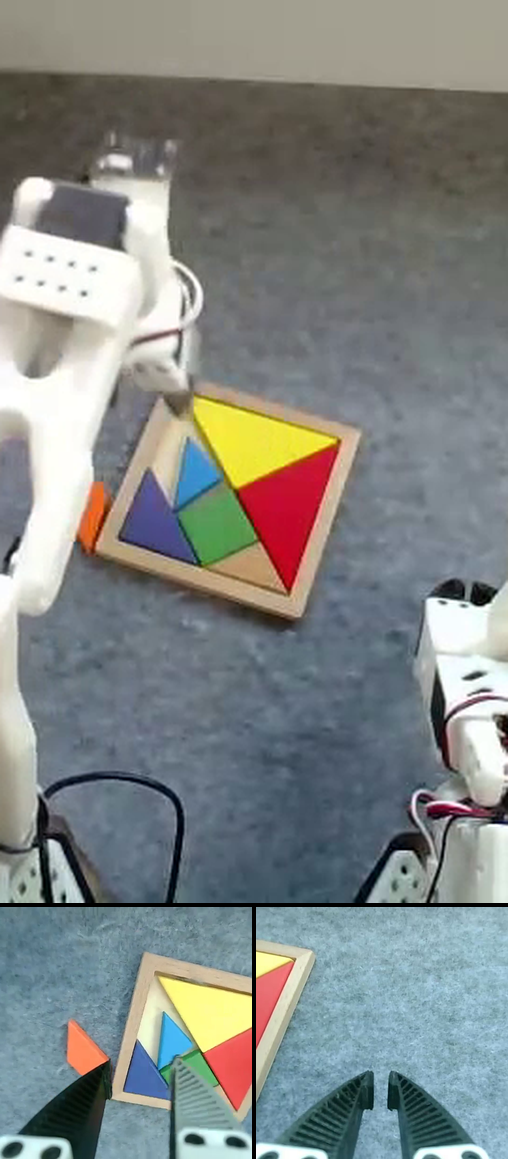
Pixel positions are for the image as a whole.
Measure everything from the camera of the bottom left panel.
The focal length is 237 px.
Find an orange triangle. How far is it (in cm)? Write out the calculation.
Pixel: (82, 1051)
Endpoints: (67, 1060), (91, 1038)
Size in the image = √((91 − 67)² + (1060 − 1038)²) = 33 px
Physical size ≈ 2.6 cm
Depth = focal length × physical size ÷ size in the image = 237 × 2.6 ÷ 33 = 18.7 cm
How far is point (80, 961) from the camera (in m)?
0.167
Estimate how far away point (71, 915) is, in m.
0.154
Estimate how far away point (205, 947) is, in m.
0.162
